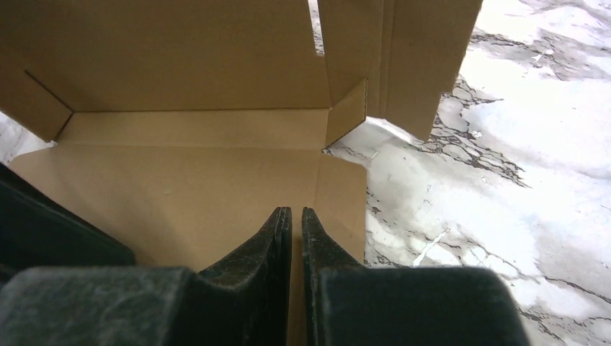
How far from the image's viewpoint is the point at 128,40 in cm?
16.6

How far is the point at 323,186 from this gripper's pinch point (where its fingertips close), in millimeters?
31

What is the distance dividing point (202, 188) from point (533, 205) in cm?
17.8

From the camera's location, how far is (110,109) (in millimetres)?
223

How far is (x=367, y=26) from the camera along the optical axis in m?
0.137

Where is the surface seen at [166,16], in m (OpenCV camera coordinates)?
(-0.069, -0.077, 0.152)

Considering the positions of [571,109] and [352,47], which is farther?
[571,109]

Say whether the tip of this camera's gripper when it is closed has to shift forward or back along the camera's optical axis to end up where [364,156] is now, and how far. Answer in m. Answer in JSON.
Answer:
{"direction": "forward", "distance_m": 0.033}

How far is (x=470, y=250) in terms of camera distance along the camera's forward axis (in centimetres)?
14.9

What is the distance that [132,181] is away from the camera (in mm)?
195

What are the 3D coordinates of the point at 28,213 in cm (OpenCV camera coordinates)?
(-10.1, 1.4, 11.2)

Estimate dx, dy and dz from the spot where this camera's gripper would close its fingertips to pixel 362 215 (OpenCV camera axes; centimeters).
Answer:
(3.4, 0.2, 1.5)

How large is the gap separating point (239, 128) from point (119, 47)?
0.079 metres

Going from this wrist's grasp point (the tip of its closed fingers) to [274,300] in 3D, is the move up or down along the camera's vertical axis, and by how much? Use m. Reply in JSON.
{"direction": "down", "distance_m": 0.018}

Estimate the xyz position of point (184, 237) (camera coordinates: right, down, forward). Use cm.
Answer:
(-6.8, 3.5, 17.3)

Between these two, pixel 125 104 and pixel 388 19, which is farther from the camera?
pixel 125 104

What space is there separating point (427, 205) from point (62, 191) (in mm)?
224

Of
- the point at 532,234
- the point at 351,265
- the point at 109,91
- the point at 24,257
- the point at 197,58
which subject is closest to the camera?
the point at 351,265

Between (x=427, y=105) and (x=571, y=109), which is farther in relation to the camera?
(x=571, y=109)

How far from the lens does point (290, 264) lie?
15.6 centimetres

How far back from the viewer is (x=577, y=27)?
0.677 ft

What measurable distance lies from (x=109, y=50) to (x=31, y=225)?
0.108 m

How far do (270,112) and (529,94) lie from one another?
15.9 centimetres

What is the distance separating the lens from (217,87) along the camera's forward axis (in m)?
0.190

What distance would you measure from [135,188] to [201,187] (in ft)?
0.145

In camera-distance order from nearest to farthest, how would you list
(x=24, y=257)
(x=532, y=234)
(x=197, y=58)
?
1. (x=24, y=257)
2. (x=532, y=234)
3. (x=197, y=58)

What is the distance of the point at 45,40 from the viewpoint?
172 millimetres
